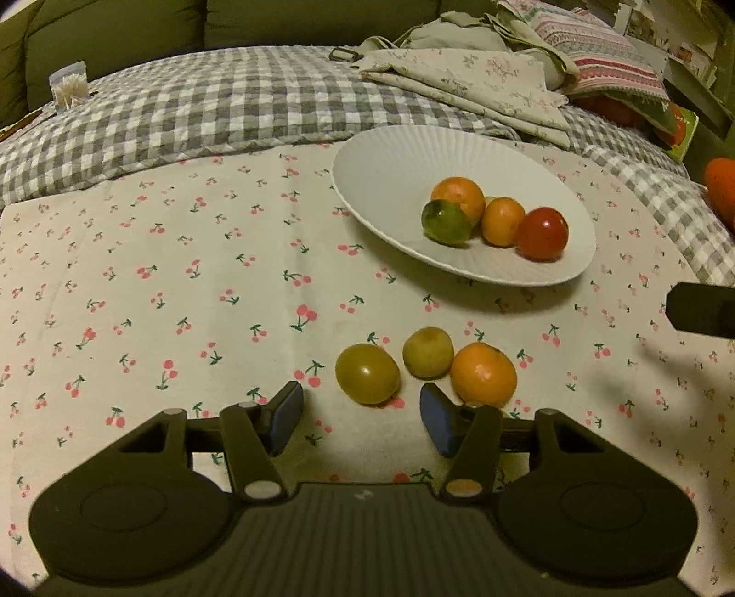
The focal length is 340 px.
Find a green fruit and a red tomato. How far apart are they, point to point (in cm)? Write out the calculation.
Green fruit: pixel (430, 349), depth ≈ 16.9 cm
Red tomato: pixel (542, 237), depth ≈ 19.7 cm
Gap across the image ≈ 10.6 cm
Depth gap = 19.7 − 16.9 = 2.8 cm
Total distance = √(gap across the image² + depth gap²) = √(10.6² + 2.8²) = 11.0 cm
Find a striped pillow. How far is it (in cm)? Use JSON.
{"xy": [601, 61], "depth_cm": 39.4}
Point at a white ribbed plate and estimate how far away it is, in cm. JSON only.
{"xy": [386, 171], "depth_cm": 27.0}
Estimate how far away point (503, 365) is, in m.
0.158
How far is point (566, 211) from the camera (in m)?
0.248
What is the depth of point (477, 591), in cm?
3.5
